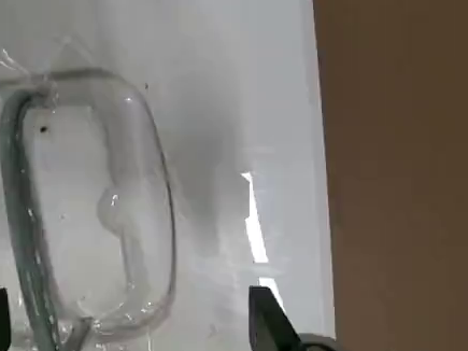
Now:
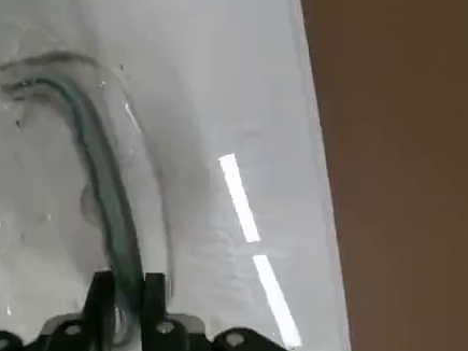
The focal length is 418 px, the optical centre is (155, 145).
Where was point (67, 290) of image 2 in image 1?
[75, 286]
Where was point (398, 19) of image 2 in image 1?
[405, 65]
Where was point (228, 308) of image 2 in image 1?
[224, 320]
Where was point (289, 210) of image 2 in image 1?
[289, 232]
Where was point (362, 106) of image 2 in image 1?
[365, 141]
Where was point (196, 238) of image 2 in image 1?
[199, 250]
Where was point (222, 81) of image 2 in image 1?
[236, 107]
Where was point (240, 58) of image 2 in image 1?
[255, 87]
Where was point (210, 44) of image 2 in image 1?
[228, 72]
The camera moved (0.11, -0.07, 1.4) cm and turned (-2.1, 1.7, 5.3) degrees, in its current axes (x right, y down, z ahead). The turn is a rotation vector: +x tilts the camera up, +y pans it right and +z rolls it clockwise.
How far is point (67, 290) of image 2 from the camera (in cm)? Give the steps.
Same point in image 1: (75, 286)
Lens distortion: small
Corrected for the turn = (75, 286) rotated by (2.1, -1.7, -5.3) degrees = (76, 277)
Parallax in y = 277 − 290 = -13 px
Pixels from centre = 277 − 145 = 132 px
Depth = (focal length × move down − pixels from centre × move ahead) / parallax = (418 × (-0.07) − 132 × 1.4) / (-13) = (-29.26 − 184.8) / (-13) = -214.06 / (-13) = 16.5 cm
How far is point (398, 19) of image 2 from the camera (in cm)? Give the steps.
Same point in image 1: (405, 65)
Lens distortion: small
Corrected for the turn = (405, 65) rotated by (2.1, -1.7, -5.3) degrees = (382, 28)
Parallax in x = 382 − 398 = -16 px
Pixels from centre = 382 − 155 = 227 px
Depth = (focal length × move right − pixels from centre × move ahead) / parallax = (418 × 0.11 − 227 × 1.4) / (-16) = (45.98 − 317.8) / (-16) = -271.82 / (-16) = 17.0 cm
